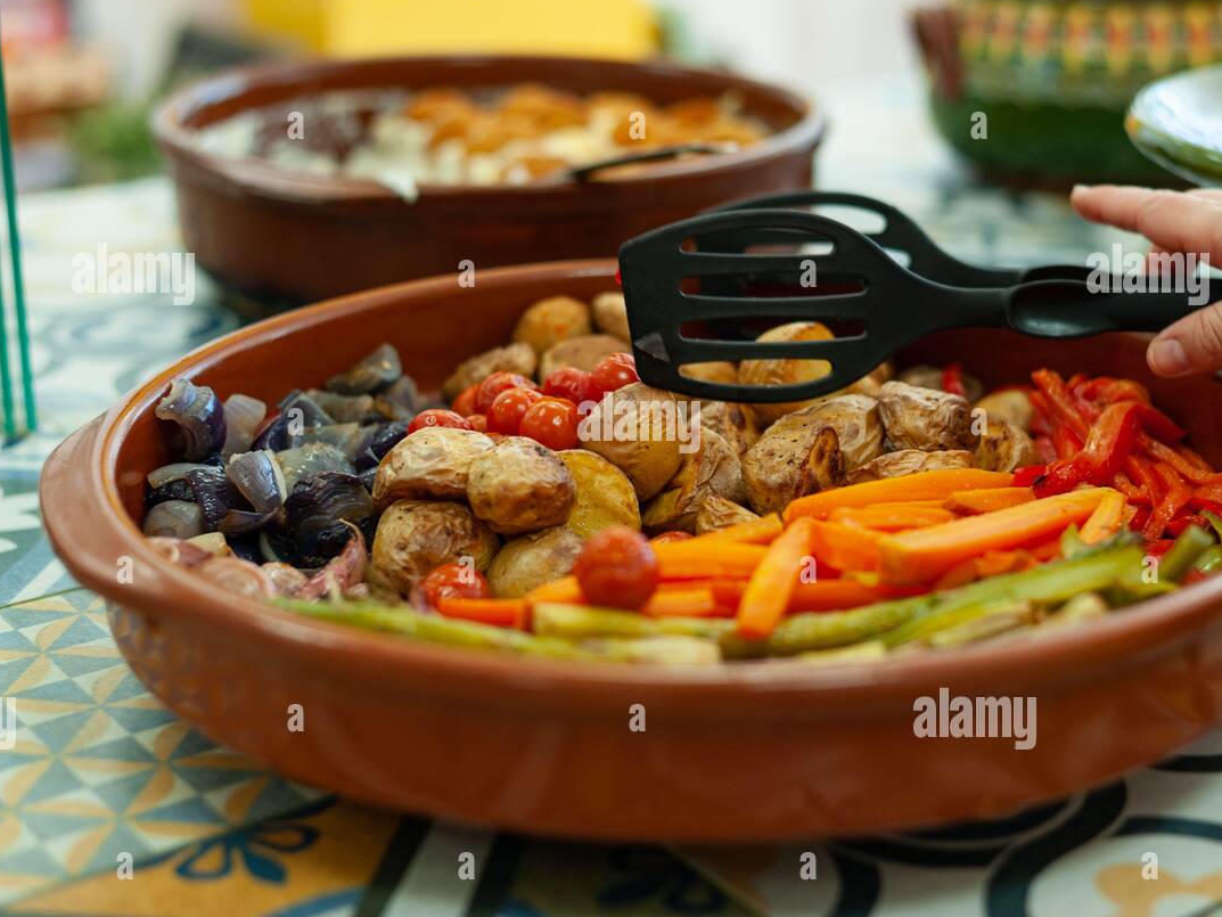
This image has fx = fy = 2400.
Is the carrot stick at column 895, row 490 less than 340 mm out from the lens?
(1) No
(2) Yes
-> 1
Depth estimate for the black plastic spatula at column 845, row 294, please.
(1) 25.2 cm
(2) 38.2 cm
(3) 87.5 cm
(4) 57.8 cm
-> 3
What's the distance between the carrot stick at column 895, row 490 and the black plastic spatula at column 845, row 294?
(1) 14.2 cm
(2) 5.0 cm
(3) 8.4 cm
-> 3
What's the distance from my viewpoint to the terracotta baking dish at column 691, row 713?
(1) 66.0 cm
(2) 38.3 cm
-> 1
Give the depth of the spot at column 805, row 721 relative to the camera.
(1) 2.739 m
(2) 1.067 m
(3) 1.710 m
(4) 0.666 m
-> 4
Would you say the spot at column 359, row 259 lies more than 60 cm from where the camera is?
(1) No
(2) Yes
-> 2
